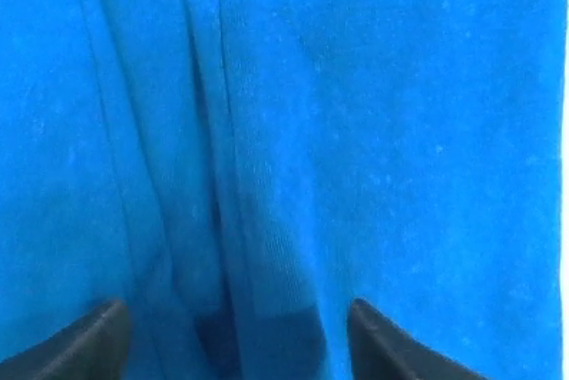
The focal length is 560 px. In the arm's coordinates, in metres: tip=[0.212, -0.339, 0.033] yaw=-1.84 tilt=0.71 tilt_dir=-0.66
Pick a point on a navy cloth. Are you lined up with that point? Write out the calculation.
Navy cloth: pixel (232, 114)
Spot straight below the gripper: (221, 299)
Offset right in the picture ≈ 0.002 m
Offset up in the picture ≈ 0.052 m
Picture right, in the arm's axes = (cos(yaw), sin(yaw)) = (cos(-1.84), sin(-1.84)) = (-0.266, -0.964)
Picture up, in the arm's axes = (-sin(yaw), cos(yaw)) = (0.964, -0.266)
Move = offset right × picture right + offset up × picture up = 0.002 × (-0.266, -0.964) + 0.052 × (0.964, -0.266) = (0.050, -0.016) m
Goal = tip + move = (0.212, -0.339) + (0.050, -0.016) = (0.262, -0.355) m
Length of the move = √(0.050² + (-0.016)²) = 0.052 m
Lined up (within 0.02 m)? 0.052 ≥ 0.02, so no
